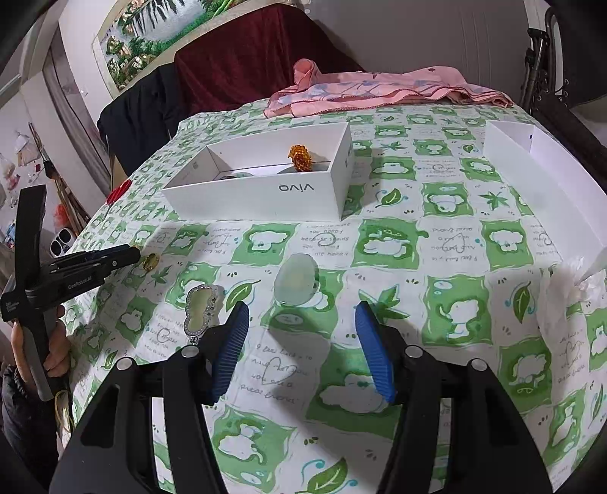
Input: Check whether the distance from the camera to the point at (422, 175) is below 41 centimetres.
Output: Yes
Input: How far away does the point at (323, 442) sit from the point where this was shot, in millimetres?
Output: 83
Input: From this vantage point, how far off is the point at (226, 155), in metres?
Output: 0.273
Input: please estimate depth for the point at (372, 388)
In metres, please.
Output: 0.096
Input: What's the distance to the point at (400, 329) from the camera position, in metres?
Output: 0.111
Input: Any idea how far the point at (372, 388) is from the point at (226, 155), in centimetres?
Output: 29.0
